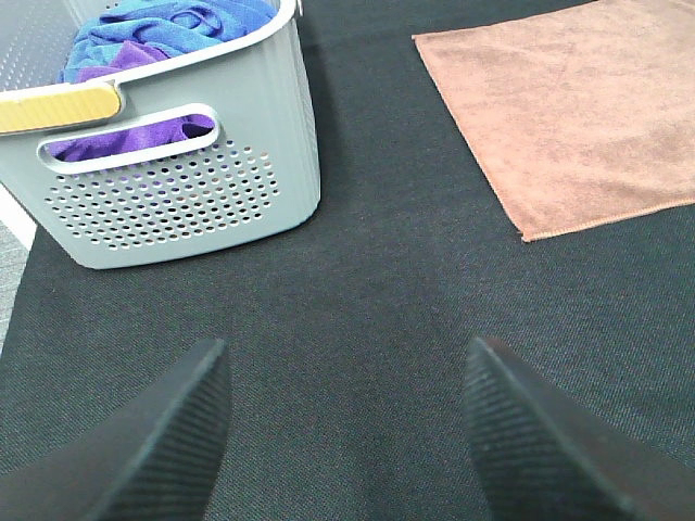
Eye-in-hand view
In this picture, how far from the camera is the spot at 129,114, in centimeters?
32.6
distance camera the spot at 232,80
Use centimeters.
33.1
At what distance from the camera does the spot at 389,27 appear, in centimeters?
68.1
